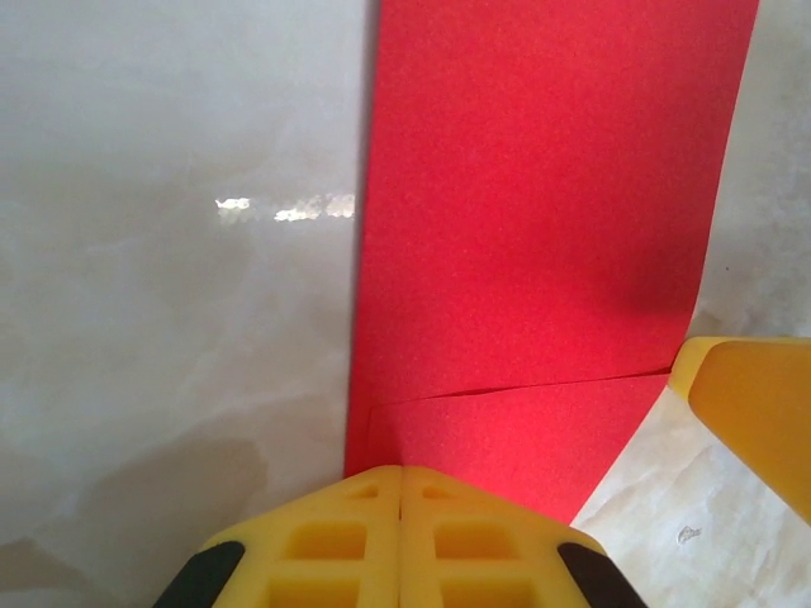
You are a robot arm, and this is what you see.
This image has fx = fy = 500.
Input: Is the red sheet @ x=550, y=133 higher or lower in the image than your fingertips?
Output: higher
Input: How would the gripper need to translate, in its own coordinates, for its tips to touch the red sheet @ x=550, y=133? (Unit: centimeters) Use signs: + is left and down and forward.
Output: (-2.8, -6.0, +3.0)
